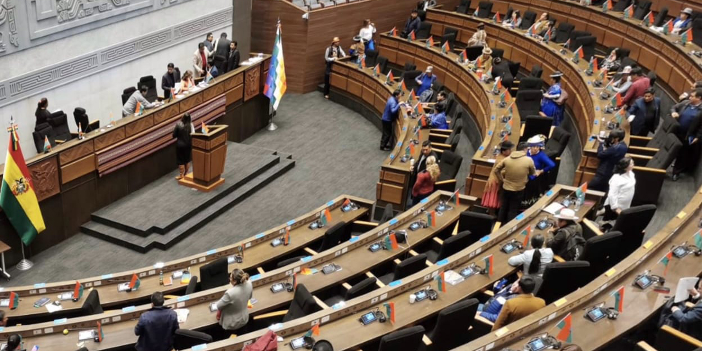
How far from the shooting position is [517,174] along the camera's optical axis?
7.39 metres

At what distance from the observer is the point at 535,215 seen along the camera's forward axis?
699 centimetres

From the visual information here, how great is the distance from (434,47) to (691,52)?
4.91 meters

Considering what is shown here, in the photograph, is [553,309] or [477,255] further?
[477,255]

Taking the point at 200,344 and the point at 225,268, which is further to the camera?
the point at 225,268

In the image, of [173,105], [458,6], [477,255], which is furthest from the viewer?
[458,6]

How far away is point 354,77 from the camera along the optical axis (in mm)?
13258

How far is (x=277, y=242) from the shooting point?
7320mm

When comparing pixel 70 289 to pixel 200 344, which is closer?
pixel 200 344

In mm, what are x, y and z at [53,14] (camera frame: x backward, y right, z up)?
(-9688, -4065, 2199)

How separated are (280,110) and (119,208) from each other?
450 centimetres

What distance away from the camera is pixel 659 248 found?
580cm

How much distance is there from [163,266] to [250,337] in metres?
1.97

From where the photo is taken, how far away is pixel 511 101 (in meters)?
10.1

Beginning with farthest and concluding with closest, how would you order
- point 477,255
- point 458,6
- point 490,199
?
1. point 458,6
2. point 490,199
3. point 477,255

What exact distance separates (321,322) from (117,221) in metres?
4.29

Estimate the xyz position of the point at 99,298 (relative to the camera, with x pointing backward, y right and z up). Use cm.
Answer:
(-634, -225, -110)

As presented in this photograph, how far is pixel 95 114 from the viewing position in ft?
35.4

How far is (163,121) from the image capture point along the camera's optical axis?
9.72 metres

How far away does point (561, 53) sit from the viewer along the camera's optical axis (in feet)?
39.0

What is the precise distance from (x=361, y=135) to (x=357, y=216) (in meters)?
4.29

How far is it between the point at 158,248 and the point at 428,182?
3311 mm

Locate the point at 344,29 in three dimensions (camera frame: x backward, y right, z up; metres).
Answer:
(-14.22, -0.14, 2.92)
